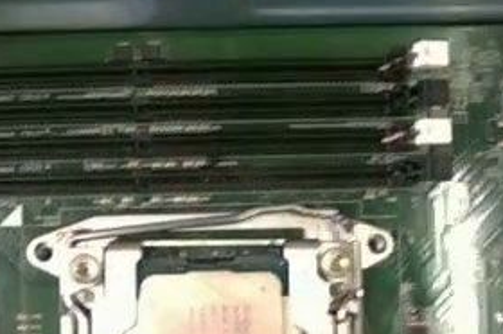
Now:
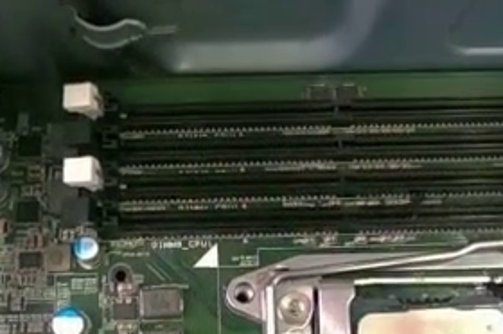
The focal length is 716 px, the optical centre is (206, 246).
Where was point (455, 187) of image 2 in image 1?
[249, 150]
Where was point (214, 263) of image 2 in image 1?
[19, 222]
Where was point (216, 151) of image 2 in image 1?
[20, 114]
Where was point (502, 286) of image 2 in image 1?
[281, 248]
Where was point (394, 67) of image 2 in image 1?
[200, 24]
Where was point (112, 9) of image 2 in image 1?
out of view
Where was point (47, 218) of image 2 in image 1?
out of view
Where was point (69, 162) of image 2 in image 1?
out of view
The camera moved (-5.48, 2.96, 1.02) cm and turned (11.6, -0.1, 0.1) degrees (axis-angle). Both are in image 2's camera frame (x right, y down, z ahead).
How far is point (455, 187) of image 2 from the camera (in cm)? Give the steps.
In image 1: (249, 150)
Lens distortion: small
Corrected for the turn = (249, 150) rotated by (-11.6, 0.1, -0.1) degrees = (250, 296)
Shift in x = 250 - 455 = -205 px
Pixels from centre = 250 - 206 = 44 px
Depth = (focal length * move right - pixels from centre * move ahead) / shift = (716 * (-5.48) - 44 * 1.02) / (-205) = (-3923.68 - 44.88) / (-205) = -3968.56 / (-205) = 19.4 cm
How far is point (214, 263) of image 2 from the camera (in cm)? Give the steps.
In image 1: (19, 222)
Lens distortion: small
Corrected for the turn = (19, 222) rotated by (-11.6, 0.1, -0.1) degrees = (18, 368)
Shift in x = 18 - 214 = -196 px
Pixels from centre = 18 - 206 = -188 px
Depth = (focal length * move right - pixels from centre * move ahead) / shift = (716 * (-5.48) - (-188) * 1.02) / (-196) = (-3923.68 - (-191.76)) / (-196) = -3731.92 / (-196) = 19.0 cm
